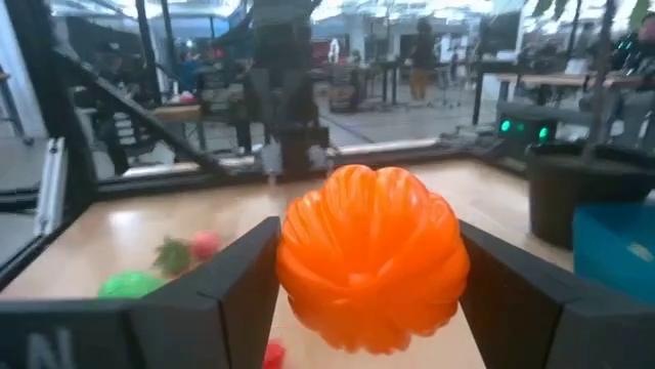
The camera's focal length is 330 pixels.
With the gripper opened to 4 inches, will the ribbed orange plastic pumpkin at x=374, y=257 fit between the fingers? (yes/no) yes
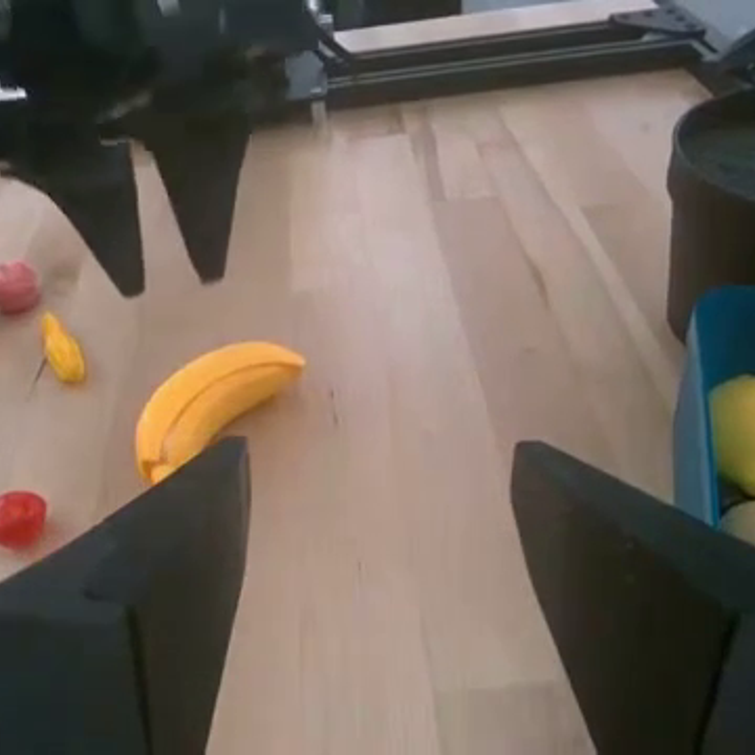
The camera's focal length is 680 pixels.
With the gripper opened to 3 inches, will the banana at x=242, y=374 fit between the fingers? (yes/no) yes
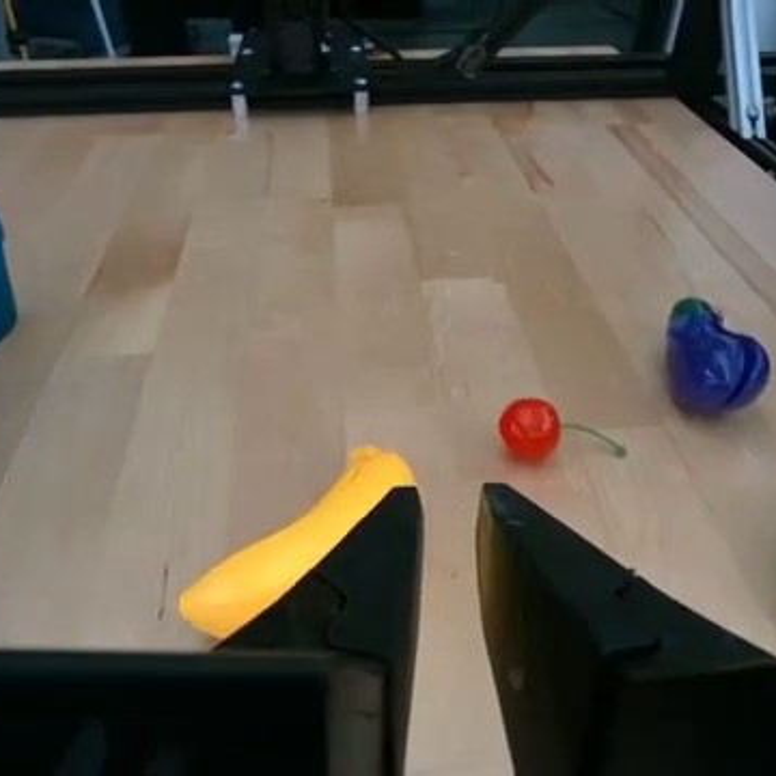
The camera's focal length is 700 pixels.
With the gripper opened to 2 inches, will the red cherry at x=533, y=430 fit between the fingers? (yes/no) yes
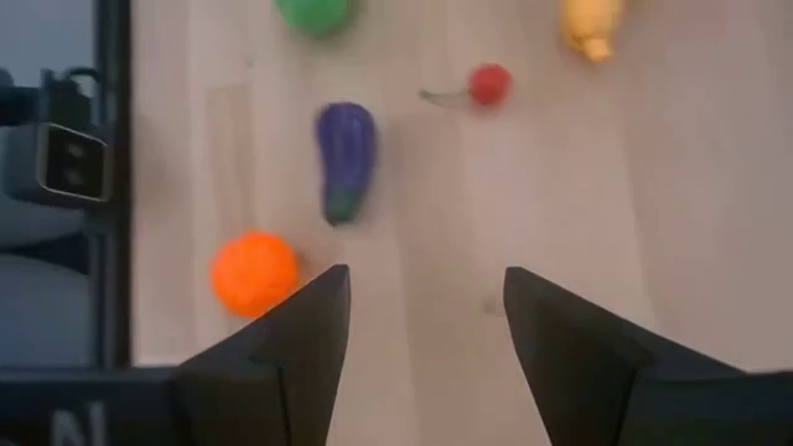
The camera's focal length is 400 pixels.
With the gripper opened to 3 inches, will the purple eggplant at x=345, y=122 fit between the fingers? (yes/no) yes
